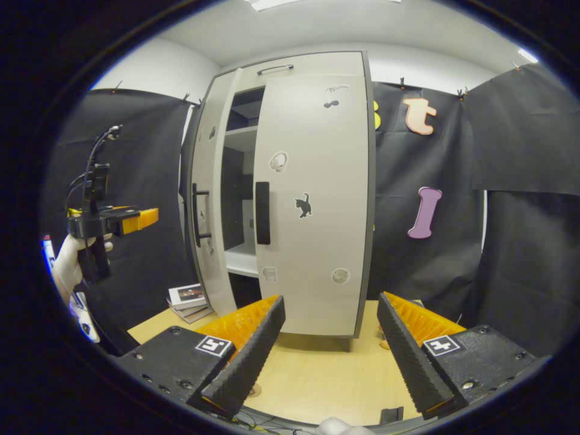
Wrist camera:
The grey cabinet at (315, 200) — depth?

around 392 mm

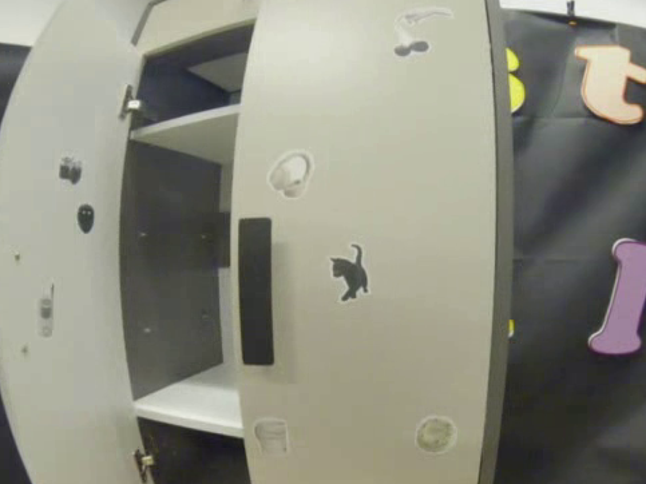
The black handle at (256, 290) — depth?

around 390 mm

